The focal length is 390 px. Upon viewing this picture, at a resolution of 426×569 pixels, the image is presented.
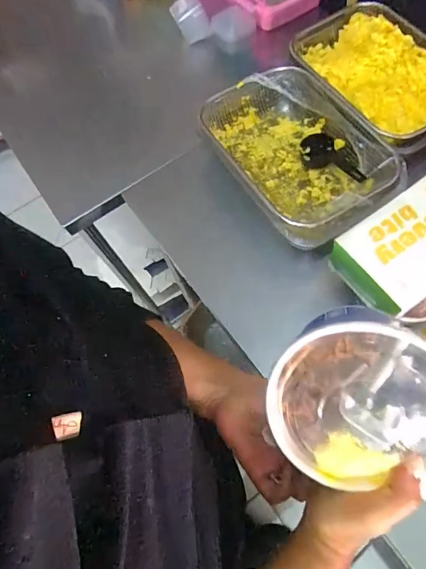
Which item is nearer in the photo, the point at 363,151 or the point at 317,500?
the point at 317,500

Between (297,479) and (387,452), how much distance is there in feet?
0.373

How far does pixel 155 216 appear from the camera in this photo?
28.96 inches

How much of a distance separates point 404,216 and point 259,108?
356 millimetres

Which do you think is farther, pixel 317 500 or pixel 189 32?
pixel 189 32

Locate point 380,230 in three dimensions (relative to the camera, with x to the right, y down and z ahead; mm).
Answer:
(198, -64, 441)

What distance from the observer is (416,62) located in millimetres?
639

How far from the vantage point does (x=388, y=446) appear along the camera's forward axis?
252 millimetres

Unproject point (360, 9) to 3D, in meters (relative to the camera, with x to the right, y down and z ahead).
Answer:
(0.280, -0.523, 0.701)

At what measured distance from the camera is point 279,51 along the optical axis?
0.845 m

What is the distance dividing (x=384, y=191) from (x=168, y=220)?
0.386 metres

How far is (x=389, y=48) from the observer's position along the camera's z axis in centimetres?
64.5

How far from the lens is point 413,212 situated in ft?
1.458

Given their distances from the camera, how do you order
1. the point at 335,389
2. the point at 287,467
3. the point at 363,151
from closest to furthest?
1. the point at 335,389
2. the point at 287,467
3. the point at 363,151

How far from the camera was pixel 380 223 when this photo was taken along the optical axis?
44.5 cm

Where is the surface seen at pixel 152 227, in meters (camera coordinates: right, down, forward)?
(-0.114, -0.110, 0.745)

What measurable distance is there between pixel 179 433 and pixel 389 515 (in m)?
0.154

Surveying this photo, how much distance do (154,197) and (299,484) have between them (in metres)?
0.544

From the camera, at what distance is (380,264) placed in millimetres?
422

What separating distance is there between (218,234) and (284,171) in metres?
0.170

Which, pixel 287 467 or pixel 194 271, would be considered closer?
pixel 287 467

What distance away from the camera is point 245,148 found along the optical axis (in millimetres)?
658

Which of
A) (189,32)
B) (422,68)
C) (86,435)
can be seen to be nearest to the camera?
(86,435)
